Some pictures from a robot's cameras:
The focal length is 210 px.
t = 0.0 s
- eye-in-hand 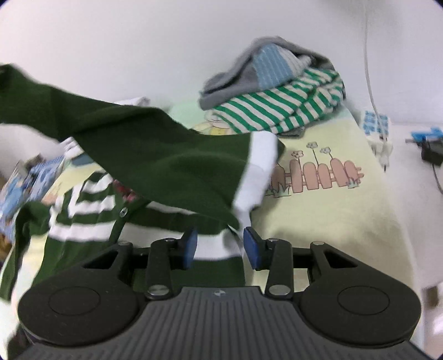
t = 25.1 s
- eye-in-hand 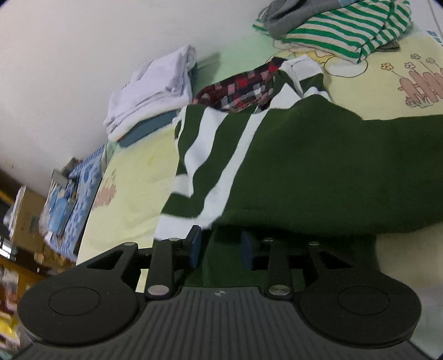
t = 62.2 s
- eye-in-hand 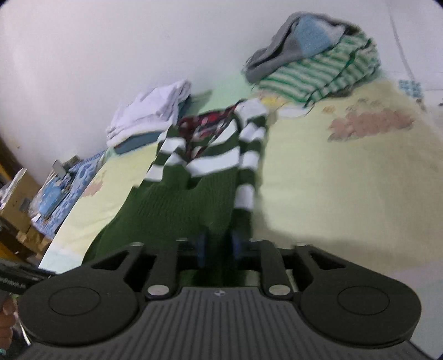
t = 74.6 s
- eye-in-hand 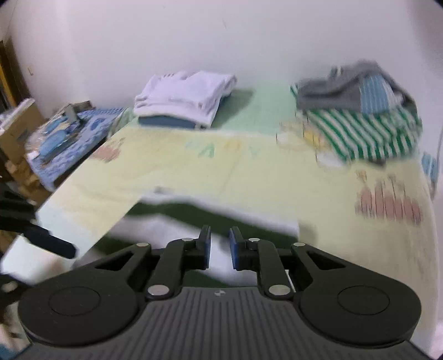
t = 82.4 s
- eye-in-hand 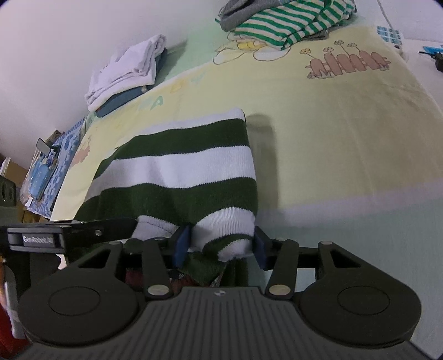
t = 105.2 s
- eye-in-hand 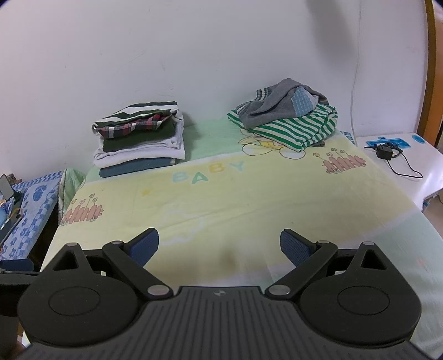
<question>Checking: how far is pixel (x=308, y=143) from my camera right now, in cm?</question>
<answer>It's 50.3 cm away.</answer>
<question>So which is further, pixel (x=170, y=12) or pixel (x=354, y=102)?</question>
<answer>Probably pixel (x=354, y=102).</answer>
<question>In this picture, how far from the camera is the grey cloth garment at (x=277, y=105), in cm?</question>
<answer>Estimated at 55.2 cm.</answer>
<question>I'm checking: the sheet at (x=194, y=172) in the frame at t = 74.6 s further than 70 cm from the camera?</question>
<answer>No.</answer>
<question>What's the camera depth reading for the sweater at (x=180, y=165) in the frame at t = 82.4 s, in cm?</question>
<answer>17.8 cm, roughly.</answer>
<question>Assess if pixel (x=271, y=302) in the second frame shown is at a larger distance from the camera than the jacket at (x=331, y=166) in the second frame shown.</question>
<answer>No.</answer>
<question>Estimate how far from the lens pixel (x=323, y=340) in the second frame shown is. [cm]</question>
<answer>Estimated at 3.4 cm.</answer>
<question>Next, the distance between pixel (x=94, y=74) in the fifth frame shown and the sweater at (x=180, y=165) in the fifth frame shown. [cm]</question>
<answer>Roughly 57.8 cm.</answer>
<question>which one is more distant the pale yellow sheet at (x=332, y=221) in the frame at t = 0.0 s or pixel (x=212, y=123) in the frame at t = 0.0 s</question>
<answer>That would be pixel (x=212, y=123) in the frame at t = 0.0 s.</answer>
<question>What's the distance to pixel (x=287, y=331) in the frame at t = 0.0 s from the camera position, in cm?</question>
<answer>Around 3.8 cm.</answer>
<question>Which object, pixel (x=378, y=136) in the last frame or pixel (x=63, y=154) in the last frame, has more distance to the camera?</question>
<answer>Pixel (x=378, y=136) in the last frame, I'd say.</answer>
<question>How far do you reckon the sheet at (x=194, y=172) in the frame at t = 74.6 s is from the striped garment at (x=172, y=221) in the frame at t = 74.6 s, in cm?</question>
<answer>I'd say 16.8 cm.</answer>
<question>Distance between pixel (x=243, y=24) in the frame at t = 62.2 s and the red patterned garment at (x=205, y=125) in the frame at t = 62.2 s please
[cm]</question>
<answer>Around 31.8 cm.</answer>
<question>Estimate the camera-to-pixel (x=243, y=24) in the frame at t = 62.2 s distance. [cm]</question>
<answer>43.3 cm from the camera.</answer>
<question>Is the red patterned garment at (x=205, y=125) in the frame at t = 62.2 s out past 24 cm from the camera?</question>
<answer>Yes.</answer>
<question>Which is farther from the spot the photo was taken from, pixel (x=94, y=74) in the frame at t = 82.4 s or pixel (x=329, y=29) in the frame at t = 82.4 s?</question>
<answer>Looks like pixel (x=94, y=74) in the frame at t = 82.4 s.</answer>
